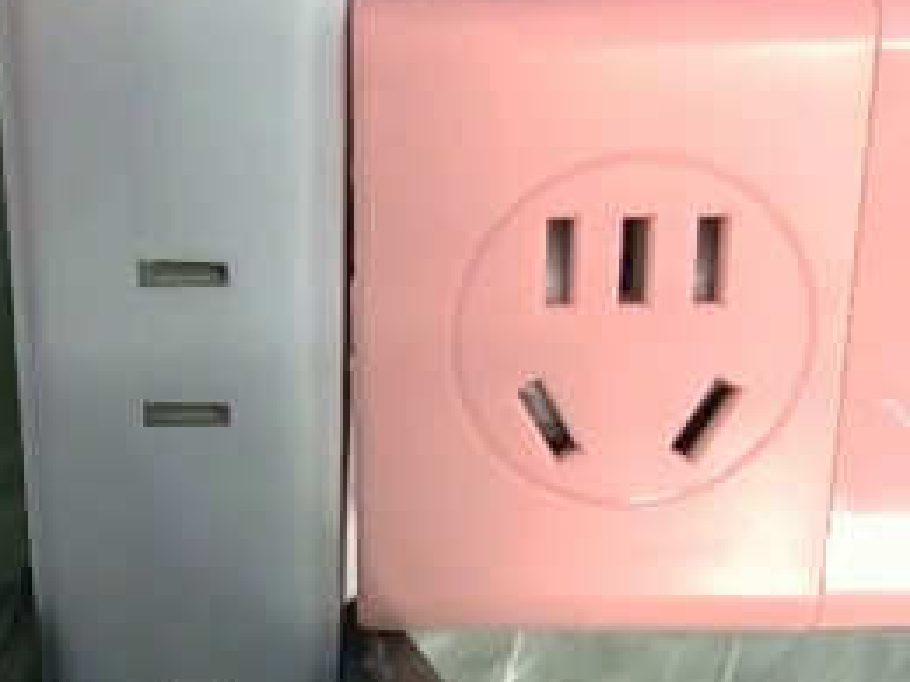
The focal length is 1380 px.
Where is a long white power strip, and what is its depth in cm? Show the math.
Position in the image: (176, 316)
Opposite edges: (26, 454), (341, 454)
Size in the image = 341 - 26 = 315 px
Physical size ≈ 2.9 cm
Distance from the camera = focal length * physical size / size in the image = 1380 * 2.9 / 315 = 12.7 cm
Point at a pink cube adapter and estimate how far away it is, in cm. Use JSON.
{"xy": [705, 351], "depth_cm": 11.8}
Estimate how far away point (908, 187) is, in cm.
11.3
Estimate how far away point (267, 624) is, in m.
0.129
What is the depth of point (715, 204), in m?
0.114
